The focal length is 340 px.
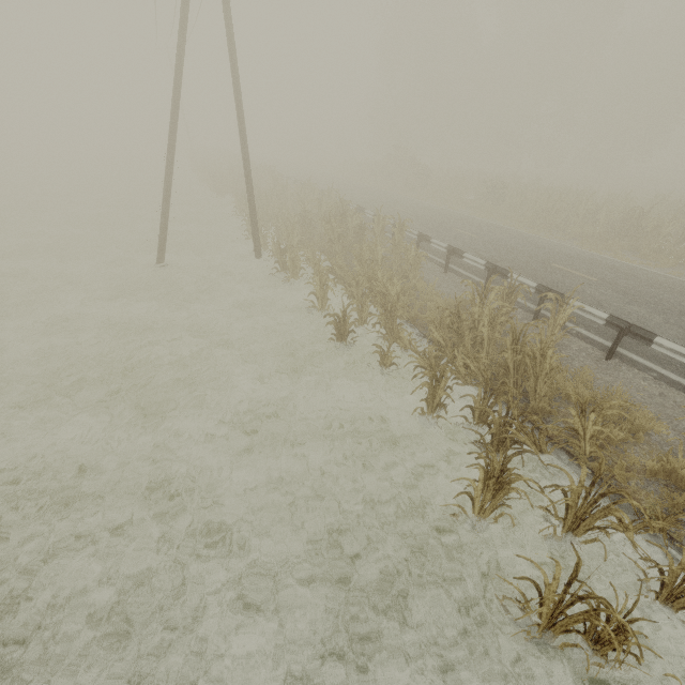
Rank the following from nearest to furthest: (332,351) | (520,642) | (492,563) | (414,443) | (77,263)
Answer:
(520,642) < (492,563) < (414,443) < (332,351) < (77,263)

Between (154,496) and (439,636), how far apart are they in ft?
15.3

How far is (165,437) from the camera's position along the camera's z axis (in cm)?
674

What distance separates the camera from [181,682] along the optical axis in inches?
149

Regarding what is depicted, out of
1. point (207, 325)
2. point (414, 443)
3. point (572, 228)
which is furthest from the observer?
point (572, 228)

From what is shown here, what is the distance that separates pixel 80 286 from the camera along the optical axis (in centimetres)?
1252

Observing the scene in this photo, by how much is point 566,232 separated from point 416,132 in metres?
35.0

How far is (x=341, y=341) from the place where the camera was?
351 inches

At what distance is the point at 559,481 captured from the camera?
580 centimetres

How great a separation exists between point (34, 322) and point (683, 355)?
1639cm

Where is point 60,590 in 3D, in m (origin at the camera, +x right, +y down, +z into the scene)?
(-3.70, 3.25, 4.49)

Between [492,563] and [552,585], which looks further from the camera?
[492,563]

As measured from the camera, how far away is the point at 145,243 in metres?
17.1

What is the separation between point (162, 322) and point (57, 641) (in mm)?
8020

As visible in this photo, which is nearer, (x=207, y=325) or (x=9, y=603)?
(x=9, y=603)

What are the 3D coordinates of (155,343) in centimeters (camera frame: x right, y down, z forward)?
(-525, 2, 962)

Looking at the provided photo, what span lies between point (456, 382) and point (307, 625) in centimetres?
492

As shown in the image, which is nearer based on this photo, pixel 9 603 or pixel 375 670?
pixel 375 670

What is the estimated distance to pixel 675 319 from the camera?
30.8 feet
